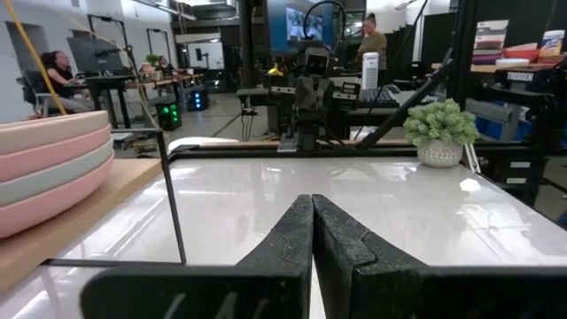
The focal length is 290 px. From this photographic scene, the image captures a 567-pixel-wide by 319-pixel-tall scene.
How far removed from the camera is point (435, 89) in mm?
711

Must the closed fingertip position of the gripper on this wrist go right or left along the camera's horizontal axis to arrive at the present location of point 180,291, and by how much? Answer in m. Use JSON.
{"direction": "left", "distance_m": 0.023}

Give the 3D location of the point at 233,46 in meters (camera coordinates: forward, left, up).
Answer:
(4.877, 0.890, 1.977)

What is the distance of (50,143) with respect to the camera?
0.552 feet

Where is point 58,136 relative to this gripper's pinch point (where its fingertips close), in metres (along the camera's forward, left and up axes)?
(0.063, 0.148, 0.035)

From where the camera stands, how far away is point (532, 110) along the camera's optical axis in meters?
0.744

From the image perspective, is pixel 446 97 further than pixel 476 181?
Yes

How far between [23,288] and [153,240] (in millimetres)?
149

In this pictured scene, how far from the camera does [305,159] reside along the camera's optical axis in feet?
2.470

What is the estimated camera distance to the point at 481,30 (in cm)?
252.3

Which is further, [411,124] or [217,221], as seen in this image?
[411,124]

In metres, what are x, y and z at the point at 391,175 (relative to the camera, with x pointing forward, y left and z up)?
(0.625, -0.230, -0.027)

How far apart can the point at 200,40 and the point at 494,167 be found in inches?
194.66

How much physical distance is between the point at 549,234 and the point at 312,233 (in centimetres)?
48.7

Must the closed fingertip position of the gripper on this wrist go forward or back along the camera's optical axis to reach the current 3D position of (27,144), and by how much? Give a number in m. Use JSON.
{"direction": "forward", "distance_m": 0.048}

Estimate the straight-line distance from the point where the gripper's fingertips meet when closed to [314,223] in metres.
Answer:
0.024

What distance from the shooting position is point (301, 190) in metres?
0.571

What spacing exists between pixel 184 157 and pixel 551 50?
8.776ft

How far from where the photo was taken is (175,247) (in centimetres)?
41.1

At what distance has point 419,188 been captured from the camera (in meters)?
0.556

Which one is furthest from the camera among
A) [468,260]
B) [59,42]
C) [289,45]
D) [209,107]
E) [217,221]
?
[209,107]

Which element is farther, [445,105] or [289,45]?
[289,45]

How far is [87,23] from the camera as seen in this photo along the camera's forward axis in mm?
3998

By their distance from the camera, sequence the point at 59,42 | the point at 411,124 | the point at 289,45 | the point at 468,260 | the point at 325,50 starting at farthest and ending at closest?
the point at 59,42
the point at 289,45
the point at 411,124
the point at 325,50
the point at 468,260

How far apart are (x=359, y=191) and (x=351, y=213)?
87mm

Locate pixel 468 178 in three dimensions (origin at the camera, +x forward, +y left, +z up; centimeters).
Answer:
(59.2, -37.9, -3.3)

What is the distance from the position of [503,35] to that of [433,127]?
102.40 inches
